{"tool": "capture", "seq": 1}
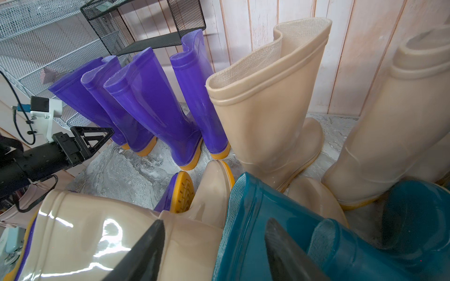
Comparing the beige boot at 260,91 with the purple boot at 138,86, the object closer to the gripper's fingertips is the beige boot.
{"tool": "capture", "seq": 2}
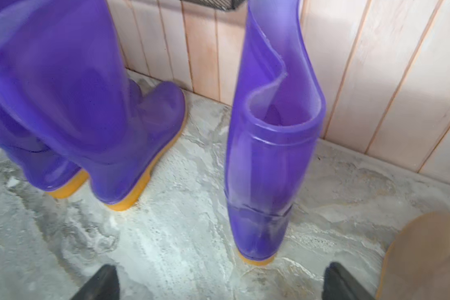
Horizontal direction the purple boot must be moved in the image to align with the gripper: right.
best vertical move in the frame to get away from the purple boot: down
